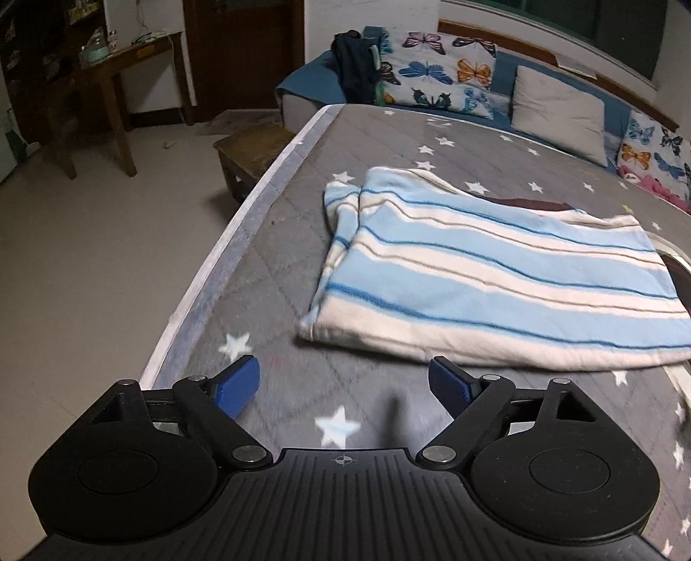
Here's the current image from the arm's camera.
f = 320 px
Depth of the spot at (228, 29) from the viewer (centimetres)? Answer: 169.3 cm
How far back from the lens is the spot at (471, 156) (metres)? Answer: 0.409 m
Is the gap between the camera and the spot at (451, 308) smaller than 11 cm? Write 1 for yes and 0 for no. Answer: 0
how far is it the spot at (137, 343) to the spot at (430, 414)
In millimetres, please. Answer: 1115 mm
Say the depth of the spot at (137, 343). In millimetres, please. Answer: 967 mm
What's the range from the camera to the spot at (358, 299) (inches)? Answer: 8.3 in
